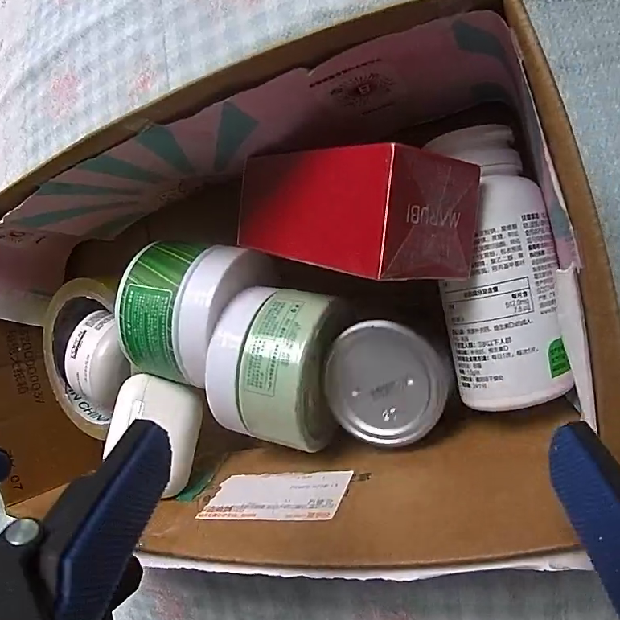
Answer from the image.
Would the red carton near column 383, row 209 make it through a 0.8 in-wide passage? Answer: no
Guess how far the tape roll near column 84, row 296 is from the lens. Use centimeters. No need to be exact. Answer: 25 cm
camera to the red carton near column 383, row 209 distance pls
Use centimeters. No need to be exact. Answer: 14 cm
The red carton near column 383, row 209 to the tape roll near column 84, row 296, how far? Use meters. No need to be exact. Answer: 0.19 m
